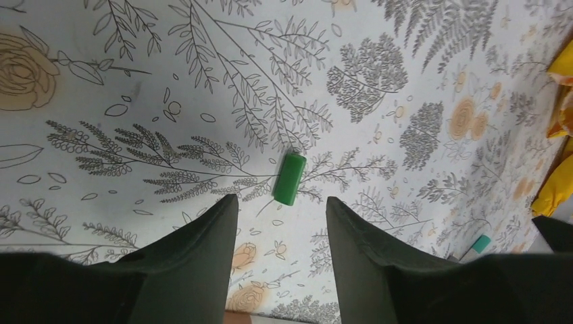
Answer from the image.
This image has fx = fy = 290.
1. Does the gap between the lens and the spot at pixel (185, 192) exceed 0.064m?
yes
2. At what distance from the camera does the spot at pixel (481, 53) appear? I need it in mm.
about 256mm
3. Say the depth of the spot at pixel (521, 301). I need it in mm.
about 31mm
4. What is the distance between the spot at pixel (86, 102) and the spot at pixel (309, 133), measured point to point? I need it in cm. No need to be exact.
about 12cm
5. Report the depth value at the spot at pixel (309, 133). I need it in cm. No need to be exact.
about 18cm
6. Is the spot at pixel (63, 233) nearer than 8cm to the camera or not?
no
